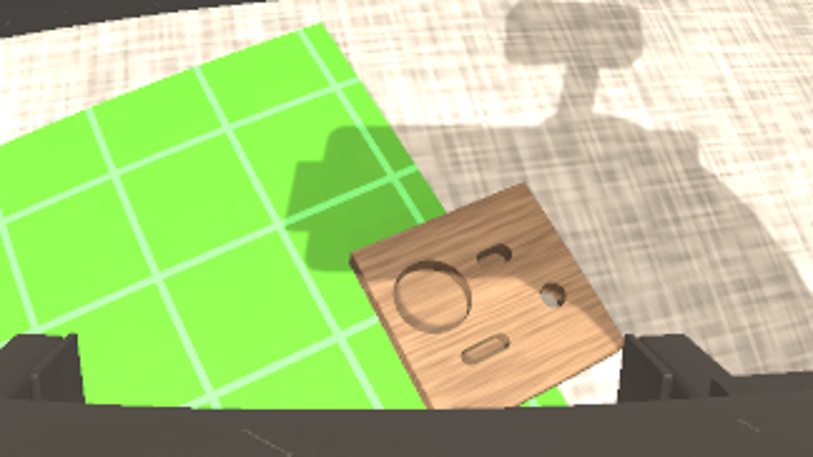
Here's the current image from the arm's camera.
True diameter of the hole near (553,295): 1.2 cm
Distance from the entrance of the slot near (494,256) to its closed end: 1.0 cm
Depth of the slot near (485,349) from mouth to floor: 0.8 cm
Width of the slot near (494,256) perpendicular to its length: 0.9 cm
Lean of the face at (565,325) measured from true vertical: 90°
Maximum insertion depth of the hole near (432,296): 0.9 cm
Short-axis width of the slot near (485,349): 0.8 cm
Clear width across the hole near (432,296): 3.3 cm
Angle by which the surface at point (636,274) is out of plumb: 90°
